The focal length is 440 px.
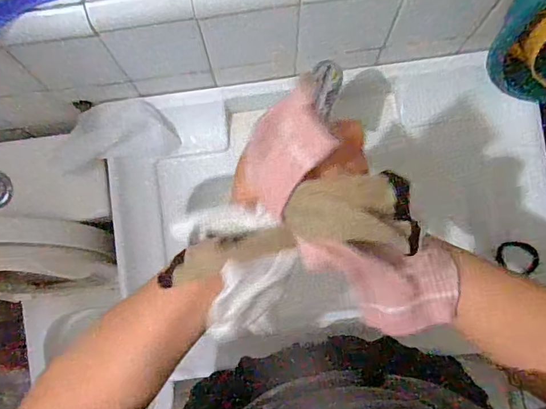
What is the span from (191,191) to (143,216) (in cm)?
7.8

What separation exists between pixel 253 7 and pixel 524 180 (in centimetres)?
41.7

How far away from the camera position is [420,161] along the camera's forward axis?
66.1 centimetres

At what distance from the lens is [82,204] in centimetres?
66.0

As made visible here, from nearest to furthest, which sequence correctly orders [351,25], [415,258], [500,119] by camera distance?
[415,258], [351,25], [500,119]

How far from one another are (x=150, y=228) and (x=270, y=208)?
1.280 ft

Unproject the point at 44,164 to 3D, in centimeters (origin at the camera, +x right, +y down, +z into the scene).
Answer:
(-34.1, -5.8, 64.6)

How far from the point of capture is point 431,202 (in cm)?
66.2

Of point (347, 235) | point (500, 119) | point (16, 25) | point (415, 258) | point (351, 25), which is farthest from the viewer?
point (500, 119)

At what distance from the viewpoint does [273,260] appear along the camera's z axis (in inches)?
11.09

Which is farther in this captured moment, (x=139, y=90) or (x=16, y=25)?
(x=139, y=90)

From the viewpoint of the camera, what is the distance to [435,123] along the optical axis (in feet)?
2.120

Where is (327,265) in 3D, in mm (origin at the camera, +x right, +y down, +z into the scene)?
(33, 40, 277)

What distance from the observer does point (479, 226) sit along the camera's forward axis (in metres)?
0.638

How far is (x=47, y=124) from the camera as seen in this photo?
2.050 feet

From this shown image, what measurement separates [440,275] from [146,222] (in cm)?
43.7

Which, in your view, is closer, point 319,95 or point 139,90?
point 319,95

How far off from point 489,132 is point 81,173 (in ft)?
1.890

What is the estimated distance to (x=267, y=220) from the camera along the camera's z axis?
11.49 inches

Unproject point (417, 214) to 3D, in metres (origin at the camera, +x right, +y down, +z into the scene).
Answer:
(0.211, 0.019, 0.664)

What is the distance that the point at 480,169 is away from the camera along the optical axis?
0.636 meters

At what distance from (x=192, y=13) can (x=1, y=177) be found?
0.397m

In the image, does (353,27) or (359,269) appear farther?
(353,27)
